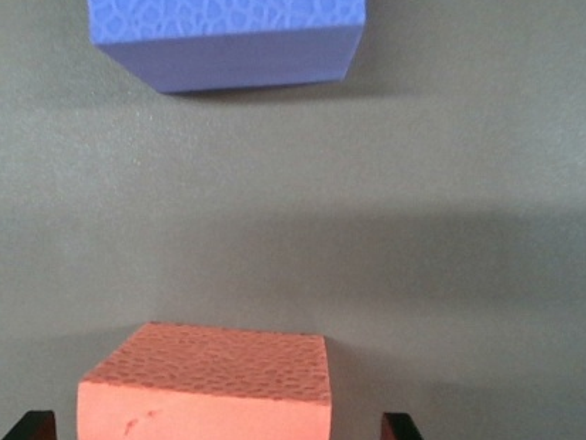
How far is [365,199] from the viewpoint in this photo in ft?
0.586

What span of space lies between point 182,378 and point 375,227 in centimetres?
8.0

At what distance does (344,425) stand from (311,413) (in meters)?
0.066

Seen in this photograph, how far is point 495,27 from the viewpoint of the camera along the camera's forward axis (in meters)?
0.176

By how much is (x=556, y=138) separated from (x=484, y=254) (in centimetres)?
4.2

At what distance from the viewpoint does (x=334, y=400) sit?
0.597 ft

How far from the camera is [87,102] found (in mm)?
177

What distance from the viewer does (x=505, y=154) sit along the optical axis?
178 millimetres

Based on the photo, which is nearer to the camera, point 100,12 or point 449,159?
point 100,12

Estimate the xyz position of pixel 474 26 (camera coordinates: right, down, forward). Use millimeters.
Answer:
(56, -60, 176)

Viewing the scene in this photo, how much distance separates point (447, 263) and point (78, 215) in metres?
0.122

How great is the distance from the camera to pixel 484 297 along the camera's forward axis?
0.180 m

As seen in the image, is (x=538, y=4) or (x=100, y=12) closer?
(x=100, y=12)

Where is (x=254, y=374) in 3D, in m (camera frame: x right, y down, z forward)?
(-0.010, 0.039, 0.139)

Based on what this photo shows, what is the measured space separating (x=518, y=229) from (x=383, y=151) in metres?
0.049

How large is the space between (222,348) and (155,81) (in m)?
0.080

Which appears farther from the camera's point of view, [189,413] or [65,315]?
[65,315]

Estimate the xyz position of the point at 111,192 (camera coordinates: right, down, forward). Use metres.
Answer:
(-0.060, -0.009, 0.178)

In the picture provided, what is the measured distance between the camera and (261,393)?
126 mm

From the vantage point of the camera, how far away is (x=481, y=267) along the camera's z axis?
0.180 meters

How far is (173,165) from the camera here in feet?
0.584
